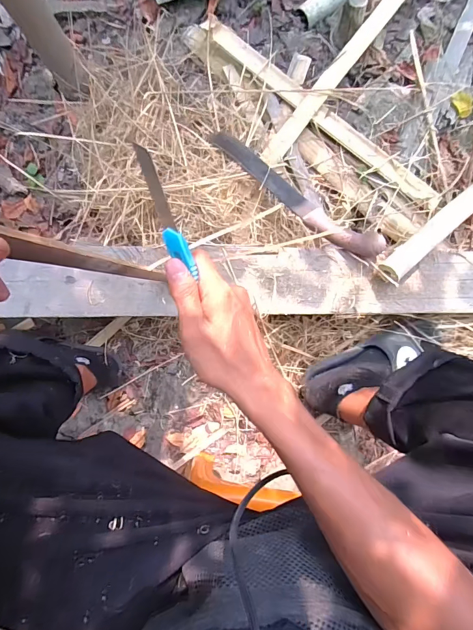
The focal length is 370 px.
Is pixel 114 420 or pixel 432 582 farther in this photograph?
pixel 114 420

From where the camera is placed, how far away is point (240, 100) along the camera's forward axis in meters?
0.732

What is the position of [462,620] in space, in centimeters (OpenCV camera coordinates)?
(14.1, 19.1, 23.0)

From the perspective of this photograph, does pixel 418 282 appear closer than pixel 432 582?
No

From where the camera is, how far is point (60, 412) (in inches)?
19.15

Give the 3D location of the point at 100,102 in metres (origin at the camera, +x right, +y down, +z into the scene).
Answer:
(-0.252, -0.393, 0.681)

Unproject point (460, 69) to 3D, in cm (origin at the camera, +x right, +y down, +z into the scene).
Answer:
(45.4, -49.8, 74.5)

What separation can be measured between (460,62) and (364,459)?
0.816 metres

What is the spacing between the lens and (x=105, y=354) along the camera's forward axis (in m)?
0.689

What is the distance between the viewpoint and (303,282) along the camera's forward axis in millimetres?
586

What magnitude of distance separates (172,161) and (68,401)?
1.440 ft

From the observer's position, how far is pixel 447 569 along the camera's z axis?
24.6 centimetres

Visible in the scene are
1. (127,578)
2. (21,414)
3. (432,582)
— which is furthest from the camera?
(21,414)

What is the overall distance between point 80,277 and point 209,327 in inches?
14.89

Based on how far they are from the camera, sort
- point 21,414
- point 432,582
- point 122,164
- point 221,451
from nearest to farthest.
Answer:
point 432,582, point 21,414, point 122,164, point 221,451

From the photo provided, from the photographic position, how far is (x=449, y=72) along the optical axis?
737mm

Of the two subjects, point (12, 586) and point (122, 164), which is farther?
point (122, 164)

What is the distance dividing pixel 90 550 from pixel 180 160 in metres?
0.607

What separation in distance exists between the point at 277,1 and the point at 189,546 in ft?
3.299

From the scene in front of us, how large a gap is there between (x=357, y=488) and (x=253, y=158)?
0.597 metres

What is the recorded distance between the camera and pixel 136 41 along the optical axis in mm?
737

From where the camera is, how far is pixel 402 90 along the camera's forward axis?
29.28 inches

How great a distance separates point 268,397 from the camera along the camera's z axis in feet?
0.908
